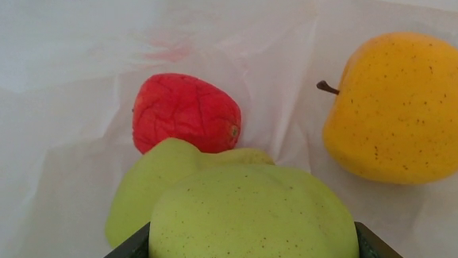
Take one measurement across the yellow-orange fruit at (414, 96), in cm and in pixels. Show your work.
True size ≈ 7.1 cm
Opposite edges: (389, 183), (432, 36)
Apparent size = √((432 - 389)² + (183 - 36)²) = 153 px
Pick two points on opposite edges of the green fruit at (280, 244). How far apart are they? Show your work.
True size ≈ 5.6 cm
Opposite edges: (149, 244), (357, 244)
Apparent size = 357 - 149 = 208 px
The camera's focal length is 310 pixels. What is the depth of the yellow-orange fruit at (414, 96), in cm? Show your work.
Depth = focal length × true size / apparent size = 310 × 7.1 / 153 = 14.4 cm
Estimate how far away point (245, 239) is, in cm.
7.6
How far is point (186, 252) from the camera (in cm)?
7.7
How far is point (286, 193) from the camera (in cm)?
8.5
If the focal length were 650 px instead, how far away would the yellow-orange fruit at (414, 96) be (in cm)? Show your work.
Depth = focal length × true size / apparent size = 650 × 7.1 / 153 = 30.2 cm
